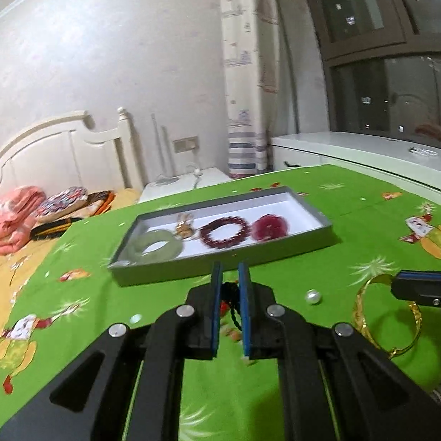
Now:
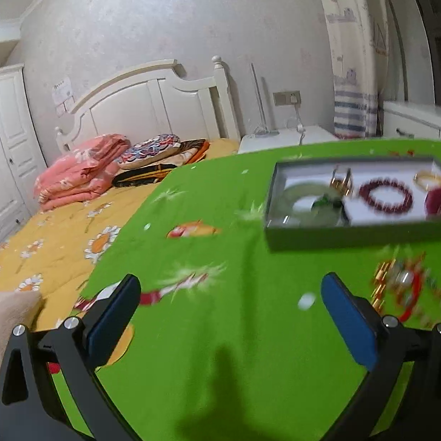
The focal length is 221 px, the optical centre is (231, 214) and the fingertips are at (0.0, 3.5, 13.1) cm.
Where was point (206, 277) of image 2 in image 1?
[78, 307]
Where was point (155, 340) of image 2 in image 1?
[47, 349]
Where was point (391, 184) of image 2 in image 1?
[233, 221]
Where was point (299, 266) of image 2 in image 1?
[136, 294]
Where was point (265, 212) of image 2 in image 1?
[114, 258]
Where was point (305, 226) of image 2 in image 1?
[138, 265]
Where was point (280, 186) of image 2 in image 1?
[140, 235]
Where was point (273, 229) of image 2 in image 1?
[113, 269]
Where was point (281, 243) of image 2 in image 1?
[123, 279]
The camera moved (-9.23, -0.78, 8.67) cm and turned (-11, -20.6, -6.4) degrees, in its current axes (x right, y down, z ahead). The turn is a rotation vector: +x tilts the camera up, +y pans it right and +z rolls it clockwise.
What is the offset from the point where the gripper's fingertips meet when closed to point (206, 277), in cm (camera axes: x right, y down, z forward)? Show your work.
Same point in image 1: (78, 307)
Lens distortion: too large to triangulate
Depth by eye ≈ 20.7 cm
Right of the camera ≈ -2.3 cm
Down from the camera ≈ 6.1 cm
Offset = (right, down, depth) - fingertips = (-2.3, 6.1, 20.7) - (0.0, 3.5, 13.1) = (-2.3, 2.6, 7.6) cm
Between the fingers? no
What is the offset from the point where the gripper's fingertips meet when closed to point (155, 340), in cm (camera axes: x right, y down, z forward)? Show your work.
Same point in image 1: (47, 349)
Lens distortion: too large to triangulate
Depth by eye ≈ 15.6 cm
Right of the camera ≈ -6.4 cm
Down from the camera ≈ 10.5 cm
Offset = (right, down, depth) - fingertips = (-6.4, 10.5, 15.6) - (0.0, 3.5, 13.1) = (-6.4, 7.0, 2.5) cm
Between the fingers? no
